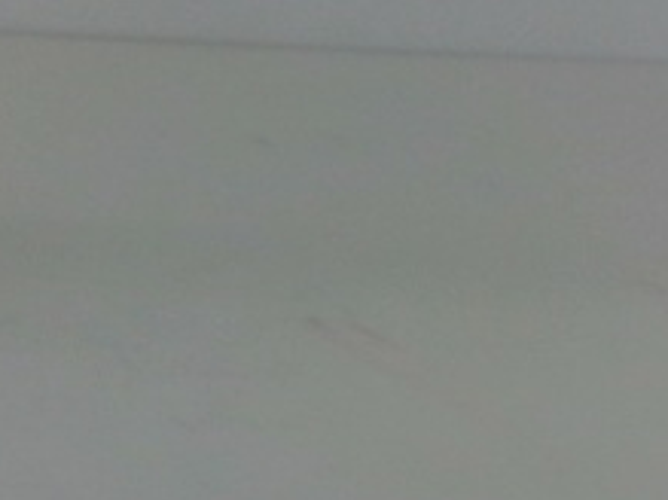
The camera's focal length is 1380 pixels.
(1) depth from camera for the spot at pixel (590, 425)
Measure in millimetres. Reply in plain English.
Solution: The spot at pixel (590, 425) sits about 402 mm away.
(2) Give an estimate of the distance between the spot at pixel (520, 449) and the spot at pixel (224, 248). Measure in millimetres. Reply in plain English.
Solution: About 141 mm.
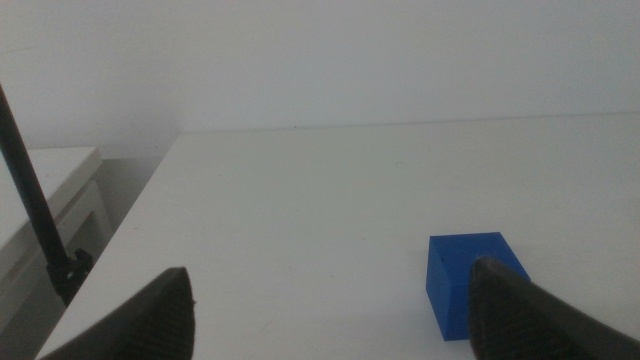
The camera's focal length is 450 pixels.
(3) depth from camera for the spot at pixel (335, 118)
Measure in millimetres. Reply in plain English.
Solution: The spot at pixel (335, 118) sits about 638 mm away.
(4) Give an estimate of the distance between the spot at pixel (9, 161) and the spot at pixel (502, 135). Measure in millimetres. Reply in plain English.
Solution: About 548 mm.
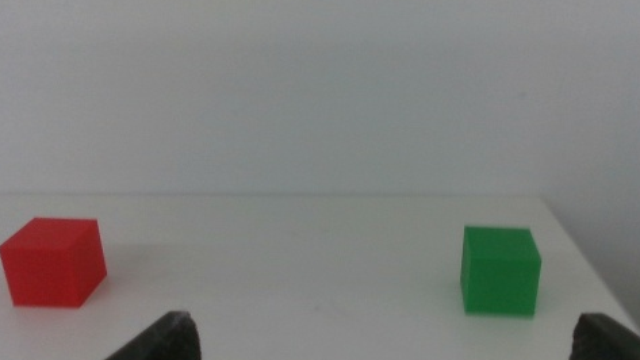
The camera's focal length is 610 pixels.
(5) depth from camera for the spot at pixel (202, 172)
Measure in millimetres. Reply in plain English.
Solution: The spot at pixel (202, 172) sits about 657 mm away.
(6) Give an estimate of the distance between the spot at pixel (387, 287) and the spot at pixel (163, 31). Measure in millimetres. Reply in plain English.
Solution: About 328 mm.
